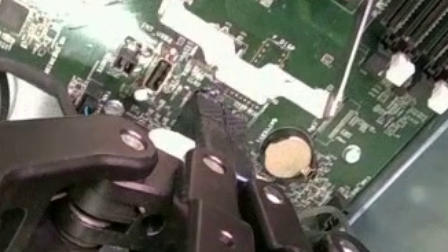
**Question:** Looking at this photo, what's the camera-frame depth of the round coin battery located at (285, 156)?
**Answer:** 8.9 inches

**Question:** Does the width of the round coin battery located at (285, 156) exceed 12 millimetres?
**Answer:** Yes

